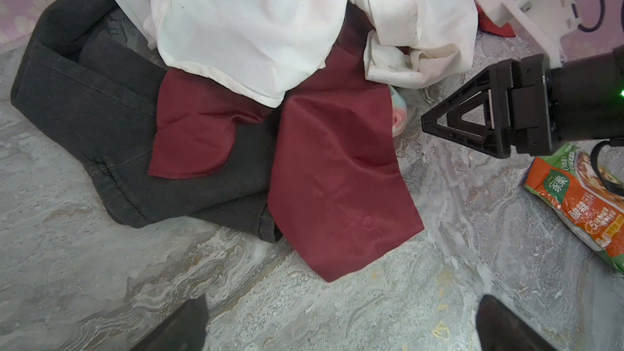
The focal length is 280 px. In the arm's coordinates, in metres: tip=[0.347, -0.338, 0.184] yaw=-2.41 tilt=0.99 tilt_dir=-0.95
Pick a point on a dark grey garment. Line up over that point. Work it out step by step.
Dark grey garment: at (85, 102)
Spot straight below the gripper: (305, 319)
Gap right in the picture ≈ -0.213 m
Gap up in the picture ≈ 0.163 m
Picture right, in the arm's axes = (cos(yaw), sin(yaw)) = (cos(-2.41), sin(-2.41)) = (-0.744, -0.668)
Picture up, in the arm's axes = (-sin(yaw), cos(yaw)) = (0.668, -0.744)
Move = gap right * picture right + gap up * picture up = -0.213 * (-0.744, -0.668) + 0.163 * (0.668, -0.744) = (0.267, 0.021) m
Target = tip + move = (0.347, -0.338) + (0.267, 0.021) = (0.614, -0.317) m
Distance to move = sqrt(0.267^2 + 0.021^2) = 0.268 m
Lined up already (within 0.02 m)? 0.268 >= 0.02, so no
